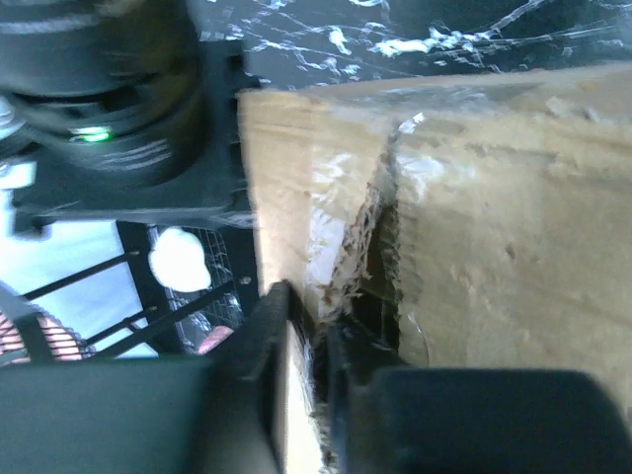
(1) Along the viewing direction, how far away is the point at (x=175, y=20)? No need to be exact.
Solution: 91 mm
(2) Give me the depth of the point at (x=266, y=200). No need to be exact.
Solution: 129 mm
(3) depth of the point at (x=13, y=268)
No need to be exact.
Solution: 523 mm
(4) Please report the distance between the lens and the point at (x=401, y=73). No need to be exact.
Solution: 273 mm
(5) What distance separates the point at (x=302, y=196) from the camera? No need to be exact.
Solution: 109 mm
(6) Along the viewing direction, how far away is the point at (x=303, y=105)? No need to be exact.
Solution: 108 mm
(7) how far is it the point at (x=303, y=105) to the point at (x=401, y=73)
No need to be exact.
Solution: 195 mm
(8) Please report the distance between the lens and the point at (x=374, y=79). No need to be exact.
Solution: 289 mm
